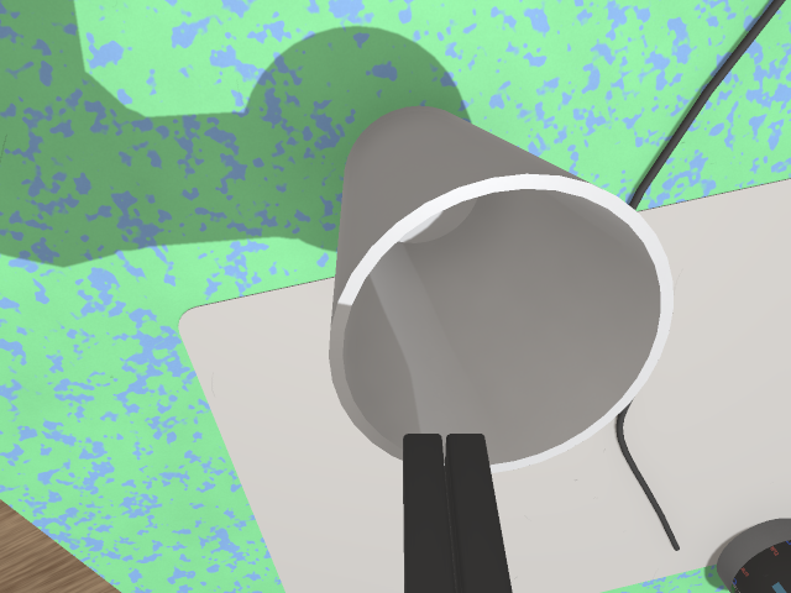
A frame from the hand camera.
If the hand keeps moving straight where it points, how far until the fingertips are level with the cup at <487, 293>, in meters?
0.079 m in the pointing direction.
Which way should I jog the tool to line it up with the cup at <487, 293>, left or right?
From what I can see, right.
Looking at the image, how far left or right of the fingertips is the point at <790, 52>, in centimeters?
That's 13.8 cm to the right.
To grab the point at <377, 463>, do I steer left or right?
I'm going with left.
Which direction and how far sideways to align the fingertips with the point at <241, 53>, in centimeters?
Estimate: 6.2 cm to the left.
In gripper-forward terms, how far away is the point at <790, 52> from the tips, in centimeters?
Around 14.6 cm to go.
